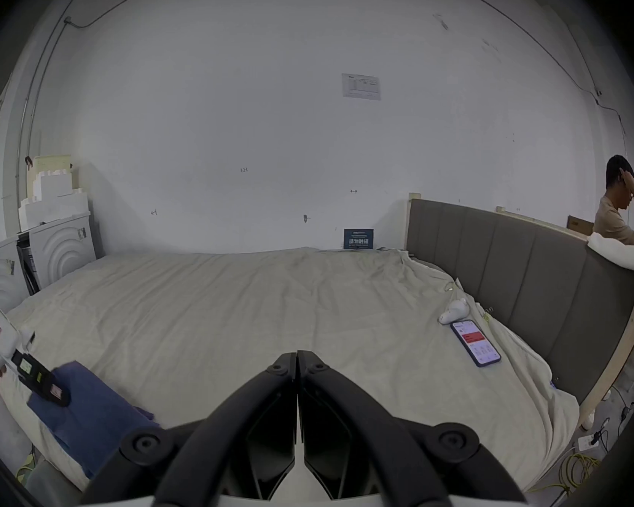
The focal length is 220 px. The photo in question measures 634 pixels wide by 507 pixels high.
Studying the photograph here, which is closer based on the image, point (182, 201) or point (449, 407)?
point (449, 407)

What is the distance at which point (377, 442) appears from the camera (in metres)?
0.043

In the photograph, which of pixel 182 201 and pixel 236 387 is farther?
pixel 182 201

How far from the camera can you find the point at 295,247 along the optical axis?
1.242 metres

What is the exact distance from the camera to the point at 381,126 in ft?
3.513

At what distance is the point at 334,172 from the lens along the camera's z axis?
3.734ft

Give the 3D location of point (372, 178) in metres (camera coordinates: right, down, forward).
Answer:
(0.318, -0.420, 1.158)

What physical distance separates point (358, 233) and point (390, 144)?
55.6 cm

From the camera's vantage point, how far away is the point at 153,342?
1.318ft

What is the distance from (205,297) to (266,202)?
67.9cm

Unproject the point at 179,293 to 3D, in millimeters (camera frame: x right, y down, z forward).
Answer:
(-485, 138, 652)

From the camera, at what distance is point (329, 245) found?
1253mm

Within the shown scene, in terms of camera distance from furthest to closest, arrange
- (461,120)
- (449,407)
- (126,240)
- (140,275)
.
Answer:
(126,240)
(461,120)
(140,275)
(449,407)

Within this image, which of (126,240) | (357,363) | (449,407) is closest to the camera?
(449,407)

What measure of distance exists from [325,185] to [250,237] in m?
0.515

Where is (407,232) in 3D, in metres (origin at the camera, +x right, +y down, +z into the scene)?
(0.510, -0.117, 1.149)

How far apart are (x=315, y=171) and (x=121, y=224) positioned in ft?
4.597

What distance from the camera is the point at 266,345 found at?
1.490 ft

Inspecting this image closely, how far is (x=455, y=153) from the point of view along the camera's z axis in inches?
44.41

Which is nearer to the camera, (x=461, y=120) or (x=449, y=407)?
(x=449, y=407)

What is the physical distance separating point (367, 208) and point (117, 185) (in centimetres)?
169.5

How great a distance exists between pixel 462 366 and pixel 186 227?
56.59 inches

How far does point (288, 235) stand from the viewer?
1220 mm
